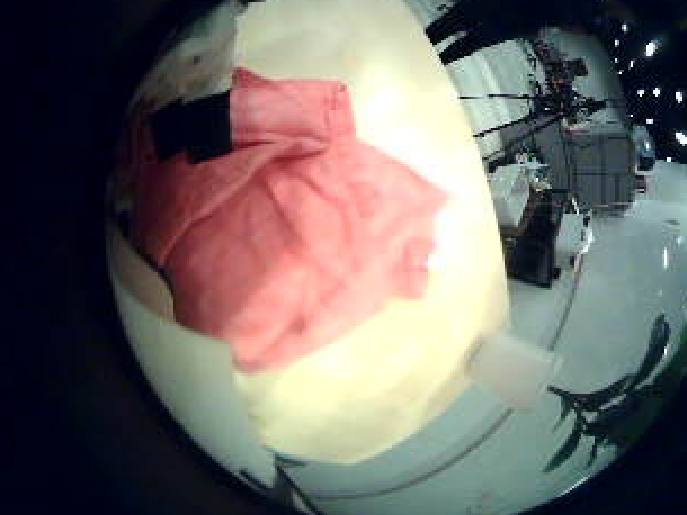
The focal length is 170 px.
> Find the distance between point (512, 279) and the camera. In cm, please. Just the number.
83.8
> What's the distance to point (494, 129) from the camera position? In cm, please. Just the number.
50.6
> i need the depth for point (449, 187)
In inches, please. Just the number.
7.6
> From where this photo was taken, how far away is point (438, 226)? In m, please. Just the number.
0.206
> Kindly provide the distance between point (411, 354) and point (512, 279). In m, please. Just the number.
1.238
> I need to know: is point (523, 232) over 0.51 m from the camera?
Yep
